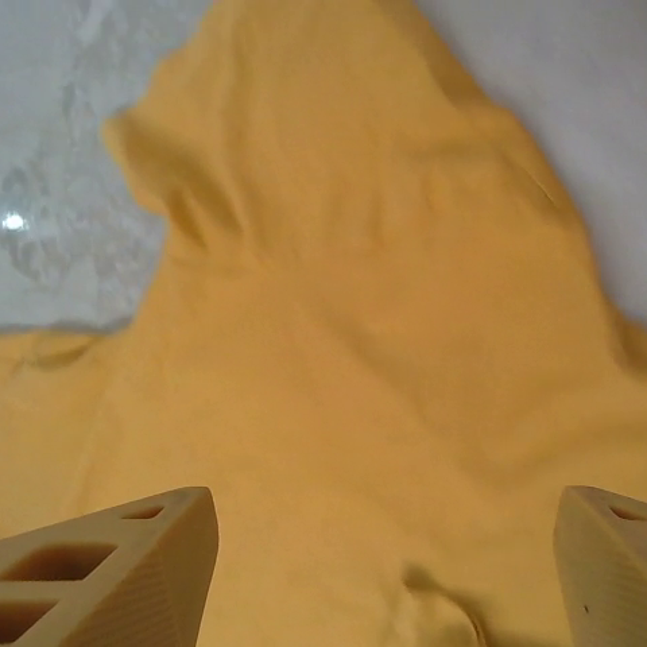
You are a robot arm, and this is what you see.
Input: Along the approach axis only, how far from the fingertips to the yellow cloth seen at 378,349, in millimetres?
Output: 161 mm
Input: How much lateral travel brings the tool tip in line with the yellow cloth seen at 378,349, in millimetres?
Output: 5 mm to the left
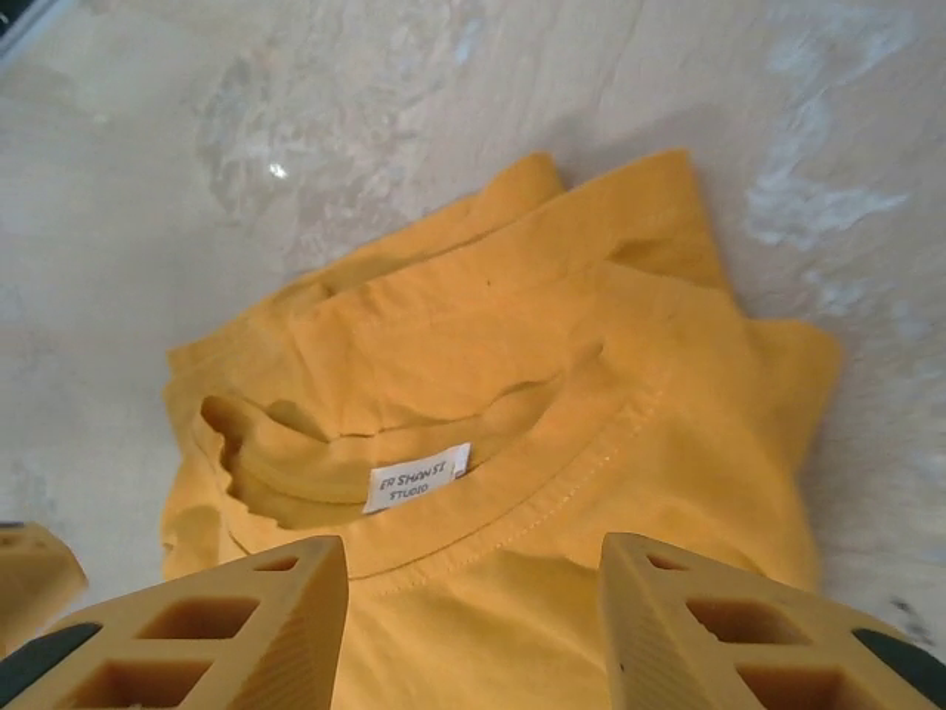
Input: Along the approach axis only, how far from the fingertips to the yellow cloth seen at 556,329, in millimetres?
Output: 85 mm
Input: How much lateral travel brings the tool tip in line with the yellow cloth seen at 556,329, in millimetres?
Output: 23 mm to the right
